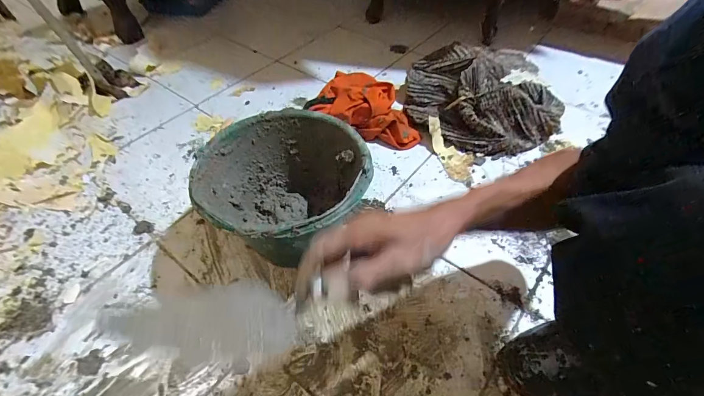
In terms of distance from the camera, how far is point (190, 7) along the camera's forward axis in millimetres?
1274

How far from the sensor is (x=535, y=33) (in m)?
1.242

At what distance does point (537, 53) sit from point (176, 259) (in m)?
1.143

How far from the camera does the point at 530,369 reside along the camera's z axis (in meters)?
0.465

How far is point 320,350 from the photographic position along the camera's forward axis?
0.524 metres

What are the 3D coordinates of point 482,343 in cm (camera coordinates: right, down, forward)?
(19.6, 21.8, 52.3)

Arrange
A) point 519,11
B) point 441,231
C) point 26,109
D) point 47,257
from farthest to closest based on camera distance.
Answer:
point 519,11
point 26,109
point 47,257
point 441,231

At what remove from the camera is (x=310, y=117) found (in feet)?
2.018

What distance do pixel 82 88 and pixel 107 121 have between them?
0.472 ft

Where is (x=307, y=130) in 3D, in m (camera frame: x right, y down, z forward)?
(-0.081, -0.123, 0.633)

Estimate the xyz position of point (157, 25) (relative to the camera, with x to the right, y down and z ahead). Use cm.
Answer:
(-79.8, -70.5, 143.2)

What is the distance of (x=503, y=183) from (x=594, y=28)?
102.2cm

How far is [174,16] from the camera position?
1361 millimetres

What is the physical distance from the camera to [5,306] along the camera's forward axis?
58.3 cm

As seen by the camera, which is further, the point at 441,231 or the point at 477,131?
the point at 477,131

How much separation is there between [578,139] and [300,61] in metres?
0.771

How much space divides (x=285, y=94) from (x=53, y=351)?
2.370 feet

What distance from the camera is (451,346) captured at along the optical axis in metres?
0.523

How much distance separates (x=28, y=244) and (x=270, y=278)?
484 mm

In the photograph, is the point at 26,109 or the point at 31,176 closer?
the point at 31,176

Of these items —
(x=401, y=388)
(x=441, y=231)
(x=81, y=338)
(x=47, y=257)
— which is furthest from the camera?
(x=47, y=257)

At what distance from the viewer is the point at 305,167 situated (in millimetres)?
680
